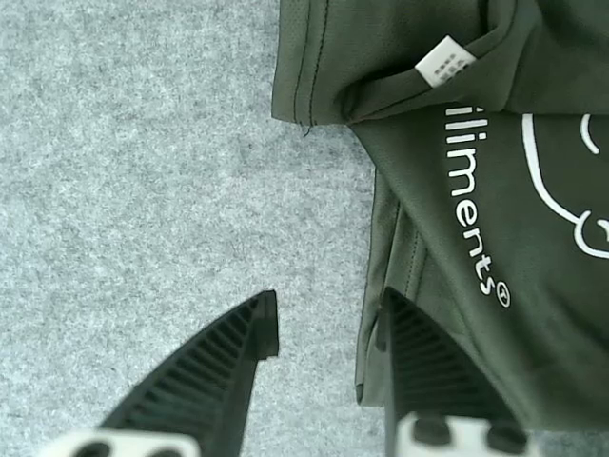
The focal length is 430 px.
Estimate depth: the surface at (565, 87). 17.5cm
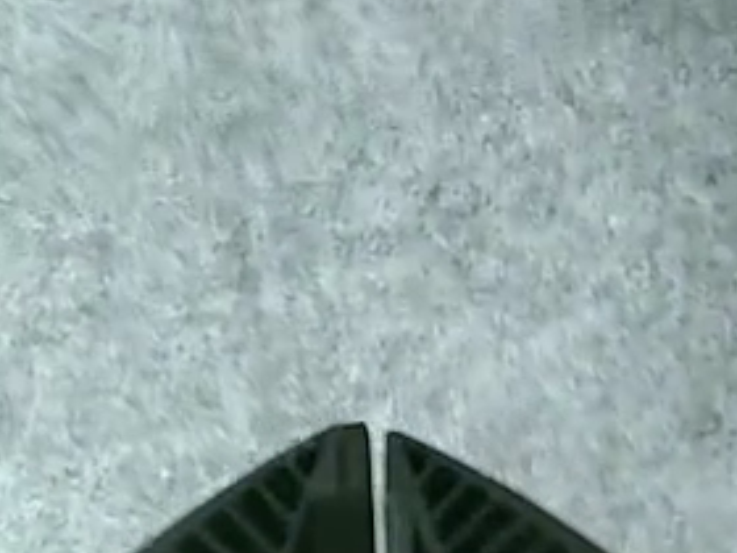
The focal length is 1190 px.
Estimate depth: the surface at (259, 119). 22.8cm
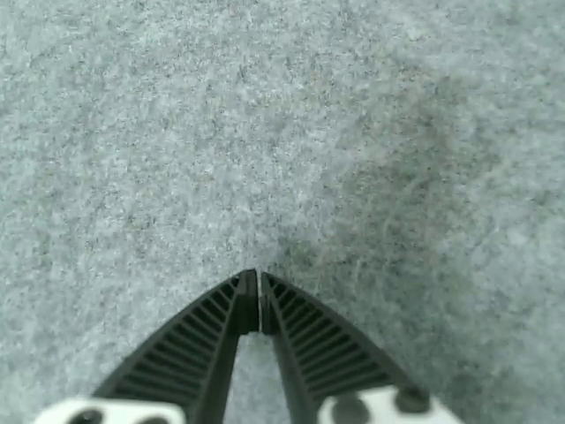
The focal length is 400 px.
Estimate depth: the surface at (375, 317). 15.1cm
